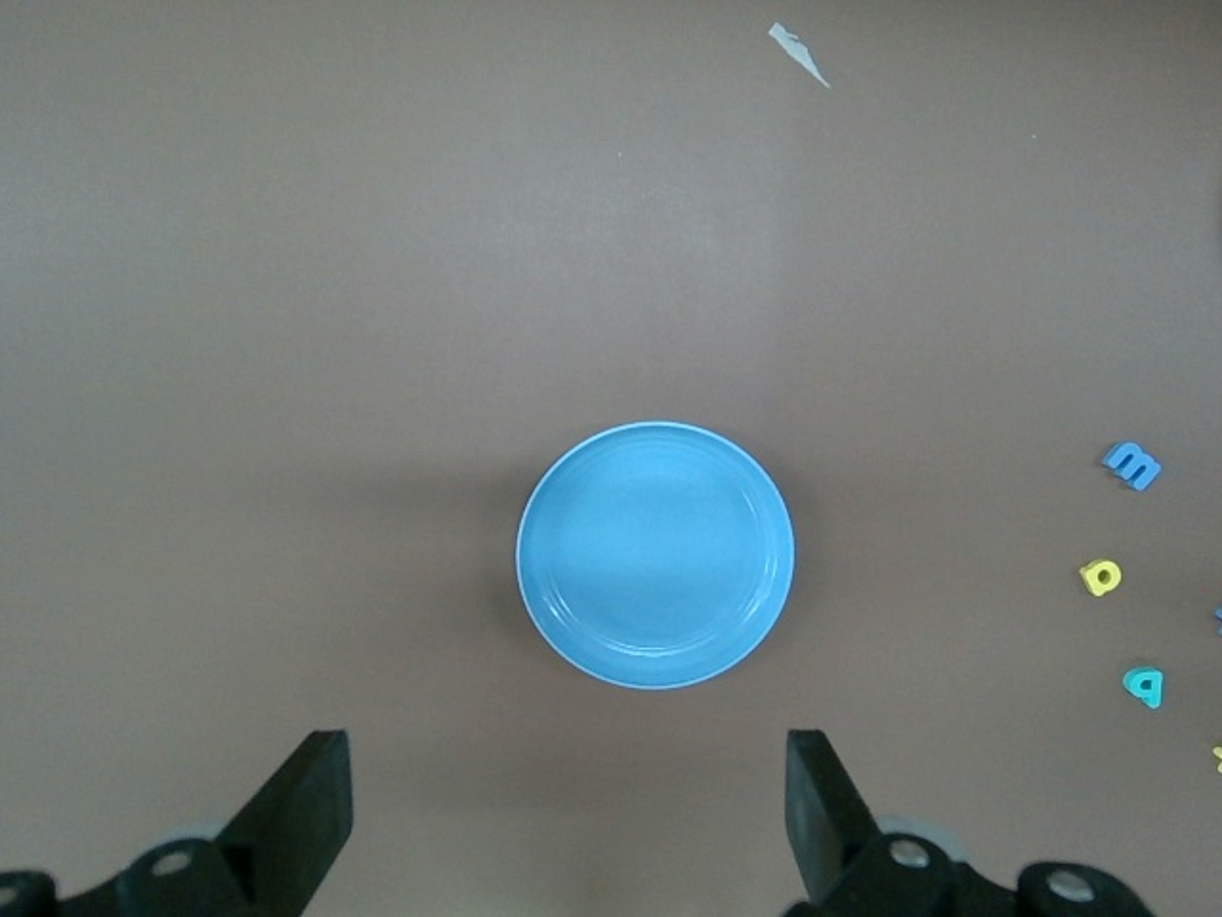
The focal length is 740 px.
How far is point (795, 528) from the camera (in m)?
0.547
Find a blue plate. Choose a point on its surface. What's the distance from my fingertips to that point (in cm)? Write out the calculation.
Where the fingertips would meet: at (570, 746), depth: about 16.4 cm
Blue plate: at (655, 535), depth: about 53.8 cm
Forward = object depth - fingertip depth = 53.8 - 16.4 = 37.4 cm
Right of the fingertips: about 3.9 cm
Down from the fingertips: about -1.2 cm
Total distance = sqrt(forward^2 + right^2 + down^2) = sqrt(37.4^2 + 3.9^2 + (-1.2)^2) = 37.6 cm
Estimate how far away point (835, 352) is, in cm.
52.7
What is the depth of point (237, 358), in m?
0.514
